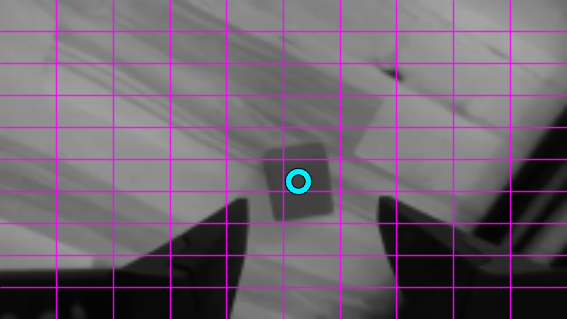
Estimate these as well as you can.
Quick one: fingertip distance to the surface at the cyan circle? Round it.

Roughly 3 centimeters

